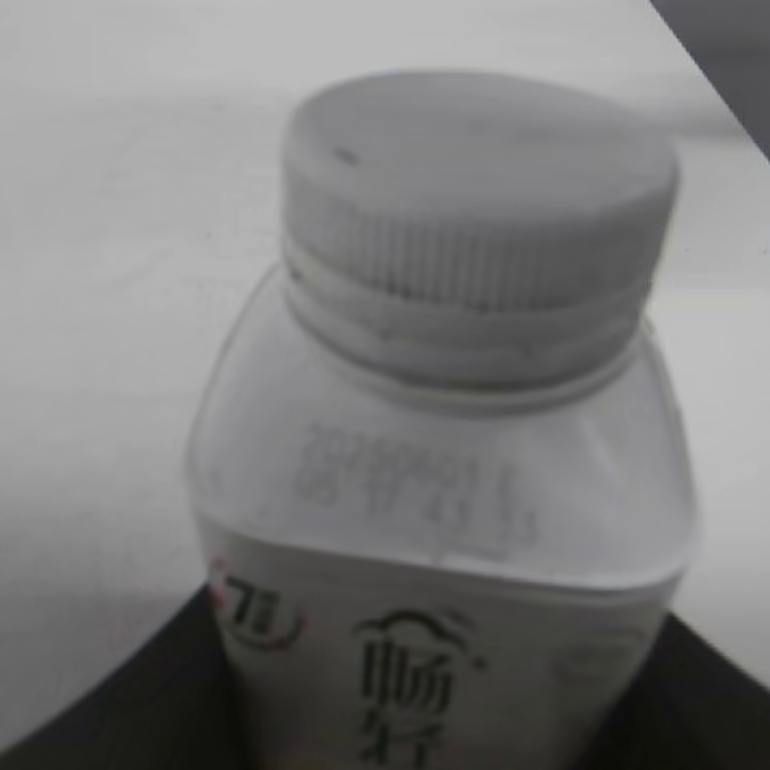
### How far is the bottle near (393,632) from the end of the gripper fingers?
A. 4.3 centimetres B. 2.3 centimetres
A. 4.3 centimetres

